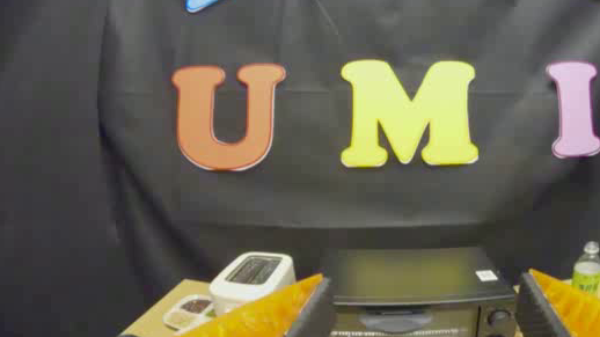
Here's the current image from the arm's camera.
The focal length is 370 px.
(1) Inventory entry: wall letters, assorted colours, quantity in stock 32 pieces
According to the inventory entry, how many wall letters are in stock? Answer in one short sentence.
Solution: There are 32 pieces in stock.
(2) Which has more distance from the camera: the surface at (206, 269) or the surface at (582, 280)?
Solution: surface at (206, 269)
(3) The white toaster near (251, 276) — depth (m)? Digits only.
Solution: 0.711
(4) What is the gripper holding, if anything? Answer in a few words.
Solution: Nothing, it is empty.
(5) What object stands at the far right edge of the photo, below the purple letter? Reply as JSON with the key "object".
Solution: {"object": "bottle"}
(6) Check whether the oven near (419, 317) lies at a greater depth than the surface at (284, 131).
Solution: No.
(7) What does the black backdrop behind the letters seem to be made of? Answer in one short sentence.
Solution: It seems to be made of fabric.
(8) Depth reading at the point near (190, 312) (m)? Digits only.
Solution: 0.777
